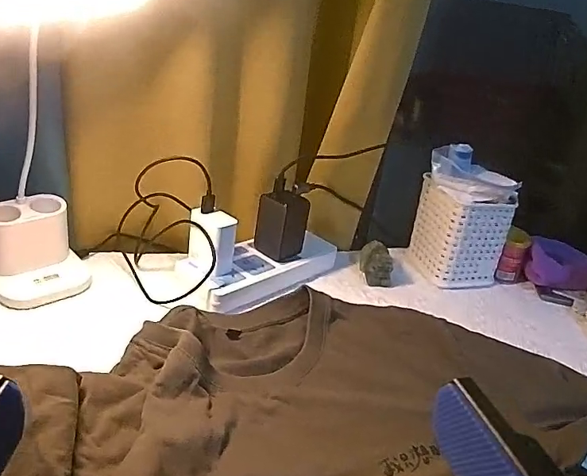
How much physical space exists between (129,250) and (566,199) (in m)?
0.700

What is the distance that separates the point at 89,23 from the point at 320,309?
1.165 feet

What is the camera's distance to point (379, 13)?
17.32 inches

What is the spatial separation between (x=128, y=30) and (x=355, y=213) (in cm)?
34.9

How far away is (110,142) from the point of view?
0.467 m

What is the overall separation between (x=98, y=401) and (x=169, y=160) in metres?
0.261

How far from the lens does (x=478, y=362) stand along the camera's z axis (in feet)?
1.445

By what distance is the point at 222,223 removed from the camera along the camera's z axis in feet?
1.517

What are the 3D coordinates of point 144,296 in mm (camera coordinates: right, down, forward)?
(-150, 59, 473)

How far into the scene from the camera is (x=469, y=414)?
0.094 m

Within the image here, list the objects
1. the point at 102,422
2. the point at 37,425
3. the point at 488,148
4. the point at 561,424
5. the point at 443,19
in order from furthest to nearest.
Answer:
the point at 488,148 → the point at 443,19 → the point at 561,424 → the point at 102,422 → the point at 37,425

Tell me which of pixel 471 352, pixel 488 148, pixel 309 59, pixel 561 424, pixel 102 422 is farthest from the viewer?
pixel 488 148

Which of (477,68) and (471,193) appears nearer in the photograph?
(471,193)

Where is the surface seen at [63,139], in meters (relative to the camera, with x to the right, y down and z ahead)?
(-0.232, -0.103, 0.452)

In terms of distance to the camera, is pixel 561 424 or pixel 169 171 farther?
pixel 169 171

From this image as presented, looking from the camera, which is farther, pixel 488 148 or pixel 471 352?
pixel 488 148

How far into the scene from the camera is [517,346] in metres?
0.490

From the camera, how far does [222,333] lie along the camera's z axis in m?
0.423

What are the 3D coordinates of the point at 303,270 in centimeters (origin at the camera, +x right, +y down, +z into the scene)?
(1.2, 3.6, 54.4)

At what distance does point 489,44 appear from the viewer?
658 mm

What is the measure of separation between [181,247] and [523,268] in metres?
0.448

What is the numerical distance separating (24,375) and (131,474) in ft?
0.352

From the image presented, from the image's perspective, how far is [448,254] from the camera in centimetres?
56.4
